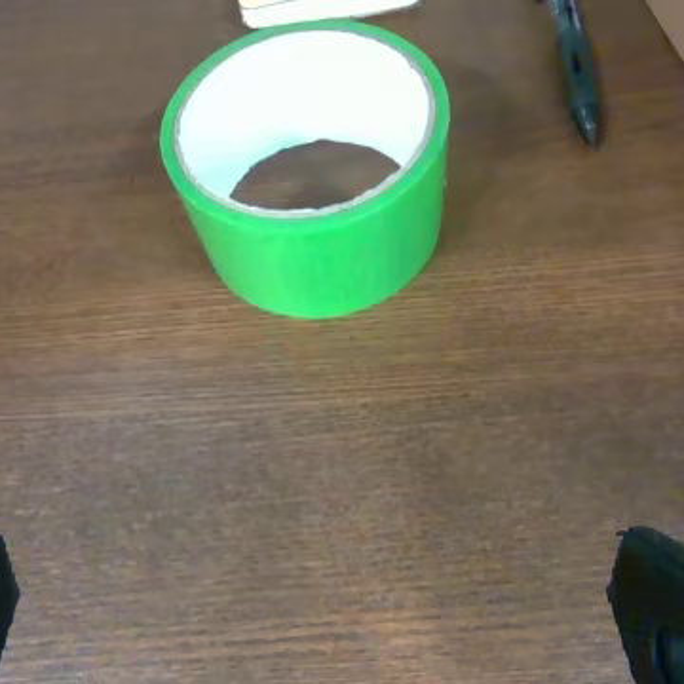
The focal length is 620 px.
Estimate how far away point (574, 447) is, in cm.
18.1
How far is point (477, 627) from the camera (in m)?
0.163
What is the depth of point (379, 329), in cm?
20.7
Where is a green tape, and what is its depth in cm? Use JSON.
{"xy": [304, 84], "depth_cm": 22.4}
